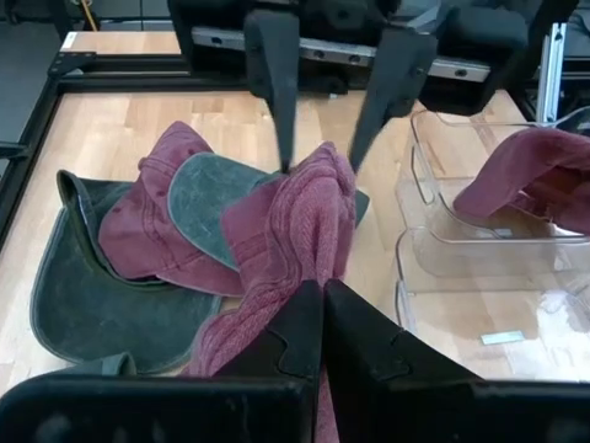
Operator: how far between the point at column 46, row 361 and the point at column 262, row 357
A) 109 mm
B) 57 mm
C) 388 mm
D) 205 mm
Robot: C
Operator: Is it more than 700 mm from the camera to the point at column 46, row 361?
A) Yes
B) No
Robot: B
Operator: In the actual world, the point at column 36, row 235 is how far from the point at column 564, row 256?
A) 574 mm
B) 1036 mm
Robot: A
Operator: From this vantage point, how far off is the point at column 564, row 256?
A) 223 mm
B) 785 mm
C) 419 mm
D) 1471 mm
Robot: C
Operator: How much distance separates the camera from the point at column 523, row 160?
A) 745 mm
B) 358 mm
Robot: B
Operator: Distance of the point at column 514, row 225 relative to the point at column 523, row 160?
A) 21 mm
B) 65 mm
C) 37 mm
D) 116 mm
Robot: D
